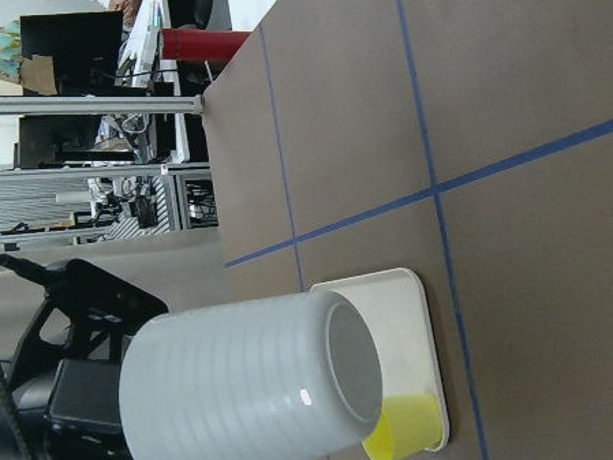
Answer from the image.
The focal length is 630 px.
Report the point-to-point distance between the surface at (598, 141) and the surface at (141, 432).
42.6 cm
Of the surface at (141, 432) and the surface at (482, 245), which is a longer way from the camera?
The surface at (482, 245)
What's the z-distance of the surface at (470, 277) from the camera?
68.9 cm
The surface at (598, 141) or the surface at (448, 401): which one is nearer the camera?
The surface at (598, 141)
